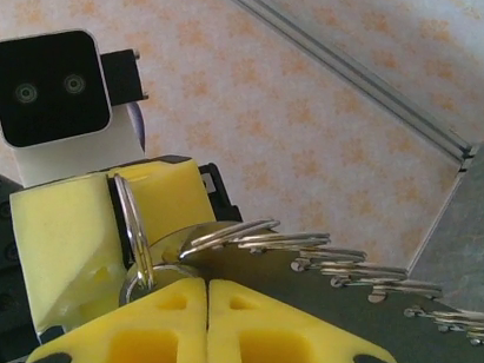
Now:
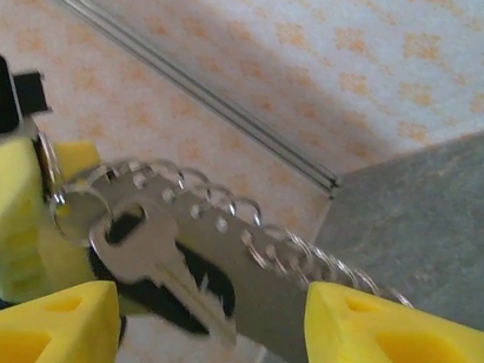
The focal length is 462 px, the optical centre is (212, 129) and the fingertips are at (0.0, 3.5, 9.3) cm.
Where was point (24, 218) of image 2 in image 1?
[98, 286]
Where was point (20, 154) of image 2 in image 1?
[92, 203]
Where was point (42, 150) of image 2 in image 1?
[119, 202]
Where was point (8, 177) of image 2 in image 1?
[77, 235]
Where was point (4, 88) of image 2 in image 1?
[91, 74]
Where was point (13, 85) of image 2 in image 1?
[101, 70]
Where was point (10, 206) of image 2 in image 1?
[78, 277]
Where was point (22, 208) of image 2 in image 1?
[95, 276]
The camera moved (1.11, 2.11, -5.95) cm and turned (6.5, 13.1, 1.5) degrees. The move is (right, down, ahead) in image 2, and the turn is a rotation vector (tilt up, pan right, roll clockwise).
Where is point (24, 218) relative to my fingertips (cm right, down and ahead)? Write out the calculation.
In image 1: (98, 286)
Lens distortion: small
Corrected for the turn = (98, 286) rotated by (-6.5, -13.1, -1.5) degrees = (-27, 370)
Shift in y = 370 - 218 = 152 px
Pixels from centre = 370 - 129 = 241 px
Depth = (focal length × move down - pixels from centre × move ahead) / shift = (462 × 2.11 - 241 × (-5.95)) / 152 = (974.82 - (-1433.95)) / 152 = 2408.77 / 152 = 15.8 cm
Right of the camera = (x - centre x) × depth / focal length = (24 - 212) × 15.8 / 462 = -6.4 cm
Down from the camera = (y - centre y) × depth / focal length = (218 - 129) × 15.8 / 462 = 3.0 cm
From the fingertips = (right, down, depth) - fingertips = (-6.4, 3.0, 15.8) - (0.0, 3.5, 9.3) = (-6.4, -0.5, 6.5) cm
If I closed now, would that point be between the fingertips? no
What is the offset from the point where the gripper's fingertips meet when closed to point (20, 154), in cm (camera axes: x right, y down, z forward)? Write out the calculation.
In image 1: (92, 203)
Lens distortion: small
Corrected for the turn = (92, 203) rotated by (-6.5, -13.1, -1.5) degrees = (-32, 273)
Shift in y = 273 - 154 = 119 px
Pixels from centre = 273 - 129 = 144 px
Depth = (focal length × move down - pixels from centre × move ahead) / shift = (462 × 2.11 - 144 × (-5.95)) / 119 = (974.82 - (-856.8)) / 119 = 1831.62 / 119 = 15.4 cm
Right of the camera = (x - centre x) × depth / focal length = (20 - 212) × 15.4 / 462 = -6.4 cm
Down from the camera = (y - centre y) × depth / focal length = (154 - 129) × 15.4 / 462 = 0.8 cm
From the fingertips = (right, down, depth) - fingertips = (-6.4, 0.8, 15.4) - (0.0, 3.5, 9.3) = (-6.4, -2.7, 6.1) cm
If I closed now, would that point be between the fingertips? no
